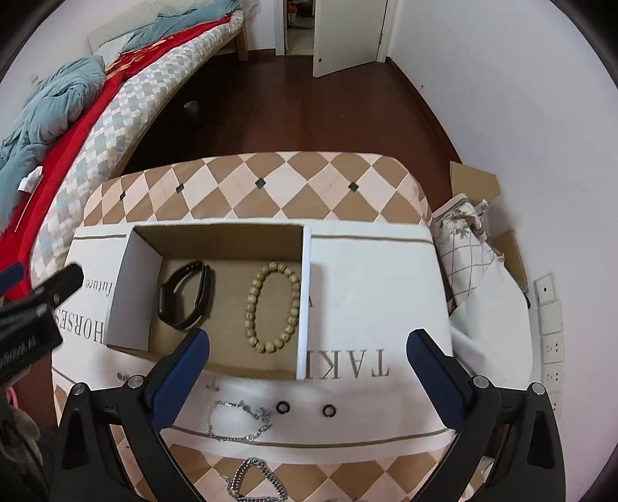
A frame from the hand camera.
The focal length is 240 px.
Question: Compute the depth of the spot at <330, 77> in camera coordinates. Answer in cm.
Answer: 126.5

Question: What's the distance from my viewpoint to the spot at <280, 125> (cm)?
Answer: 101.5

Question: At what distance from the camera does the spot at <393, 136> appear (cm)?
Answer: 102.1

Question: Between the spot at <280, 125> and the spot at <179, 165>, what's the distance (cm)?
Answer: 87.2

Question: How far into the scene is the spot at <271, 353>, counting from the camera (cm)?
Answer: 21.9

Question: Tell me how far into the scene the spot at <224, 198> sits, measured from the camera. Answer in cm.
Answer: 28.8

